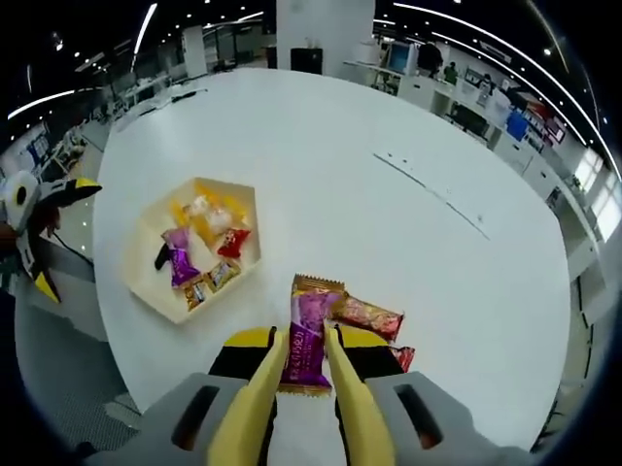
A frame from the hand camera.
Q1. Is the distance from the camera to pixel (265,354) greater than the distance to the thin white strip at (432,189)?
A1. No

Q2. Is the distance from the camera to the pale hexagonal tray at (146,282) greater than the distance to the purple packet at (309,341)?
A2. Yes

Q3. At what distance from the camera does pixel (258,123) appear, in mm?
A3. 470

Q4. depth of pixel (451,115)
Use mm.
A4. 2013

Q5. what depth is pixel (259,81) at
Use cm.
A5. 83.3

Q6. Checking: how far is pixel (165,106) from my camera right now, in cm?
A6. 72.1

